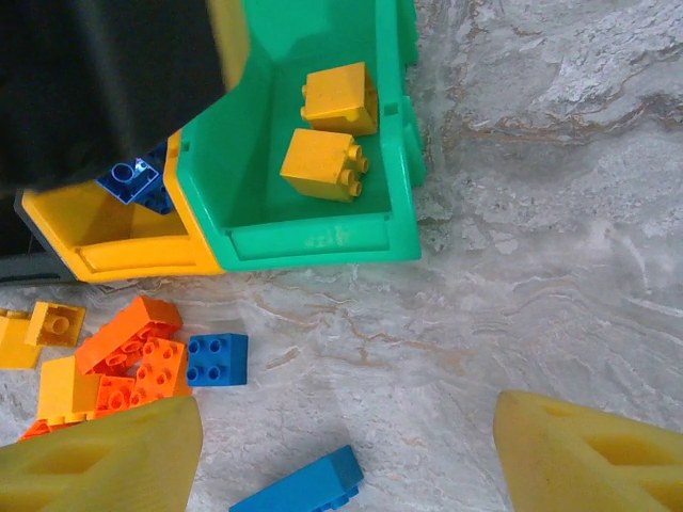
Does pixel <236, 394> appear closer to the camera than pixel <168, 463> in this picture?
=> no
Estimate depth: pixel <170, 121>.
=> 0.110 meters
Compute the depth of pixel <13, 299> in camera coordinates.
=> 0.364 meters
Looking at this photo, what's the depth of pixel <561, 97>?
=> 0.240 meters
Any idea how far pixel <396, 220> is from pixel <13, 299>?
=> 0.359 meters
I want the one farther from the camera, pixel <396, 220> or pixel <109, 493>.
=> pixel <396, 220>
I want to know how far pixel <236, 394> is from pixel <168, 463>.
=> 0.196 meters
